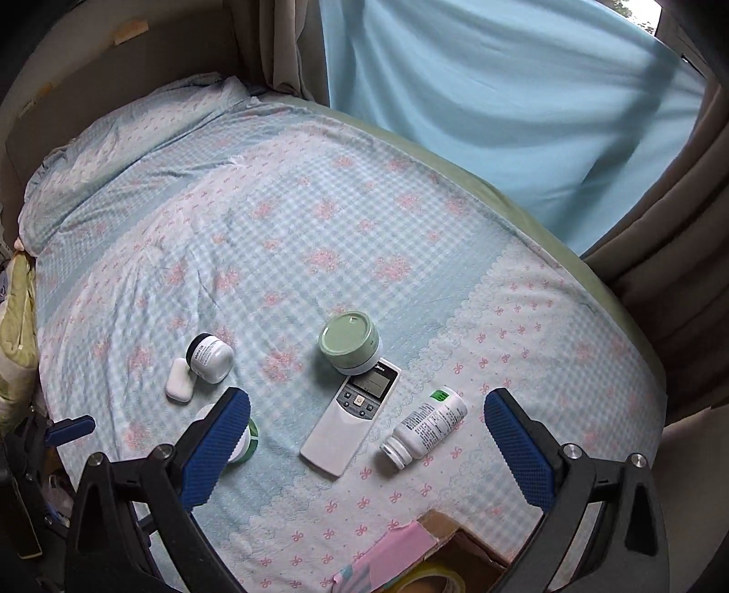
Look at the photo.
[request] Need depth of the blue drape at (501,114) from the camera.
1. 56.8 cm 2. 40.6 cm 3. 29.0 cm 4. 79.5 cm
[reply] 1.
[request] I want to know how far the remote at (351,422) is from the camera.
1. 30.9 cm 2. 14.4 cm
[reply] 1.
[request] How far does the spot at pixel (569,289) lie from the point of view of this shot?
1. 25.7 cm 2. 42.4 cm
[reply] 2.
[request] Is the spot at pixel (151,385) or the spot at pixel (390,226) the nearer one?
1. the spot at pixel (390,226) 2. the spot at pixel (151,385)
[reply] 2.
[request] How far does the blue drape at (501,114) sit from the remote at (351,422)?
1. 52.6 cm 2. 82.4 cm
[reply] 2.
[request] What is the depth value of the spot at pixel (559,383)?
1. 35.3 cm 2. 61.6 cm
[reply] 1.
